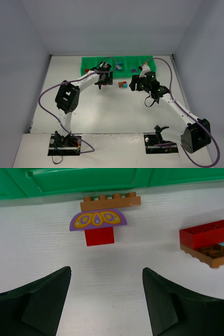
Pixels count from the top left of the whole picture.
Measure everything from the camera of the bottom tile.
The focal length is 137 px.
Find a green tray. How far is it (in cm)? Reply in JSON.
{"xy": [87, 180], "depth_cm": 12.3}
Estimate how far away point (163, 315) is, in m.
0.089
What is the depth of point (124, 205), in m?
0.141
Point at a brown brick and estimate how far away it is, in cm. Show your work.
Position in the image: (110, 202)
Edges: (80, 204), (140, 198)
Apparent span = √((140 − 80)² + (204 − 198)²) = 60 px
Real span ≈ 6.2 cm
Depth = focal length × real span ÷ apparent span = 137 × 6.2 ÷ 60 = 14.2 cm
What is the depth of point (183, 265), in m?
0.206
